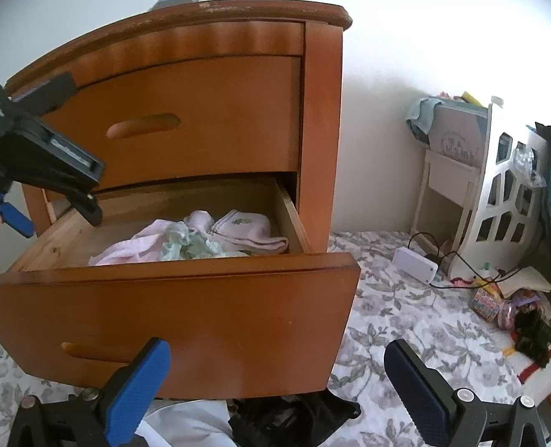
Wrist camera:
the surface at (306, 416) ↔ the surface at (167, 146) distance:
0.368 metres
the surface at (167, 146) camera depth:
0.281 metres
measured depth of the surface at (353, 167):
0.698 metres
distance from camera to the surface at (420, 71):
0.578 metres
